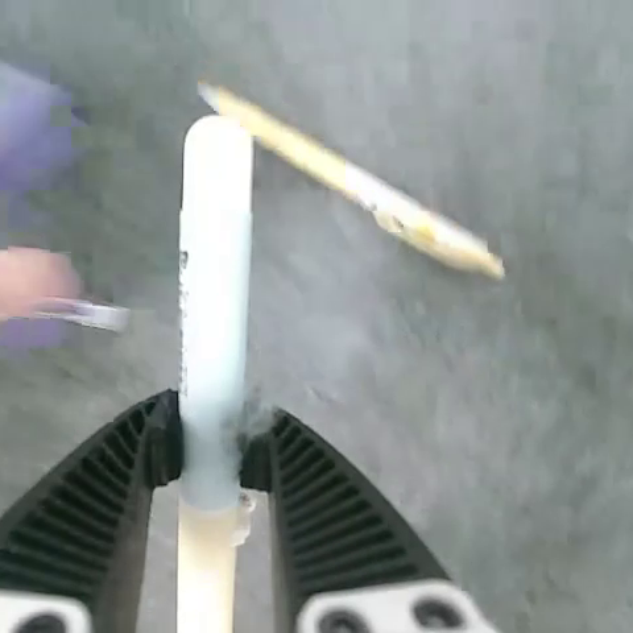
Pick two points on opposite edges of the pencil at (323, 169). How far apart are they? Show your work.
Physical size ≈ 15.6 cm
Edges: (200, 96), (504, 276)
Size in the image = sqrt((504 - 200)^2 + (276 - 96)^2) = 353 px
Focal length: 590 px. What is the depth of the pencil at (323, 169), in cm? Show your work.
Depth = focal length * physical size / size in the image = 590 * 15.6 / 353 = 26.1 cm
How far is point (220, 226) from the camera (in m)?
0.118
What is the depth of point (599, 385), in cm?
26.8
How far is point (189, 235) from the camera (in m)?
0.121
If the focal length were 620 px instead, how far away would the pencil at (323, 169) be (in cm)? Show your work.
Depth = focal length * physical size / size in the image = 620 * 15.6 / 353 = 27.4 cm
